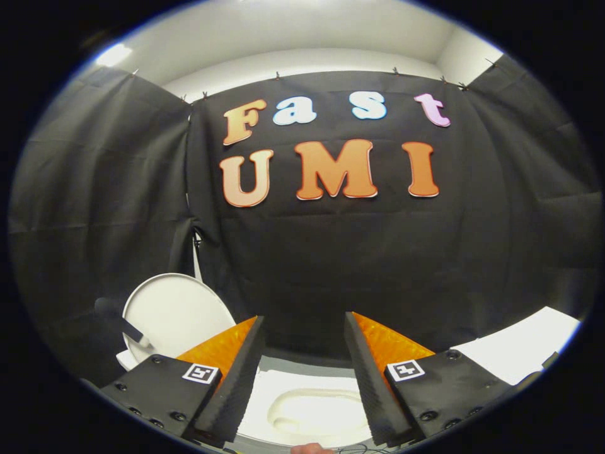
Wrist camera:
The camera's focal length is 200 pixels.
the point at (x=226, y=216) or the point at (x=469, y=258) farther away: The point at (x=226, y=216).
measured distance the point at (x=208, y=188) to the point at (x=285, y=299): 90 centimetres.
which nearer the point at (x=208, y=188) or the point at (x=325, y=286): The point at (x=325, y=286).
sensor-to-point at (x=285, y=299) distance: 105 centimetres.
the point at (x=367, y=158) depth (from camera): 83 centimetres.
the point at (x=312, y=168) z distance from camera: 93 centimetres.
